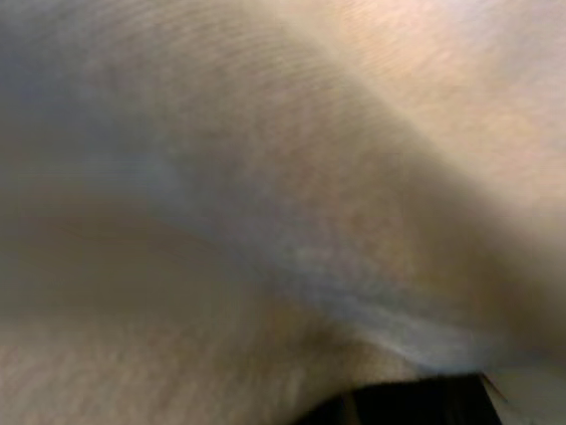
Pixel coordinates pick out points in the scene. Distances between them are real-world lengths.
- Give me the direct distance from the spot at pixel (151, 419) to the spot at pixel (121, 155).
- 50mm
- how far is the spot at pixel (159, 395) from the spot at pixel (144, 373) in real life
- 5mm
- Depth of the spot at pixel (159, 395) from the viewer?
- 73mm
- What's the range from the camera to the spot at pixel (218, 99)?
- 81mm
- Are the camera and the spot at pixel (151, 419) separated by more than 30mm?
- yes
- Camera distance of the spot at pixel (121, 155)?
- 83mm
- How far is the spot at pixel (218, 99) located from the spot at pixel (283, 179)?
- 22mm
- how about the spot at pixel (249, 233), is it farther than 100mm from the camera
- no
